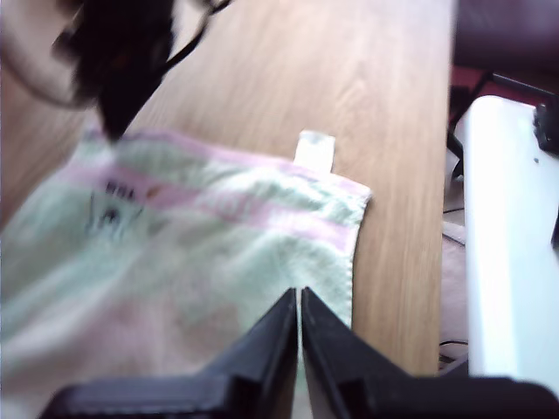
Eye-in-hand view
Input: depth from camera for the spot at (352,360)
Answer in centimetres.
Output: Roughly 8.4 centimetres.
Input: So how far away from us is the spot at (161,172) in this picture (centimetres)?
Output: Roughly 29.1 centimetres.
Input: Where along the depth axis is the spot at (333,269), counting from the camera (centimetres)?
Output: Roughly 27.1 centimetres.
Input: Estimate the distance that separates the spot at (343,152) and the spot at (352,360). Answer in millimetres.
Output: Roughly 263 millimetres.
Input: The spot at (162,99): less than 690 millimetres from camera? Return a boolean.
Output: True
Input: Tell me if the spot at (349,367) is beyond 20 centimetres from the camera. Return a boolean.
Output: False
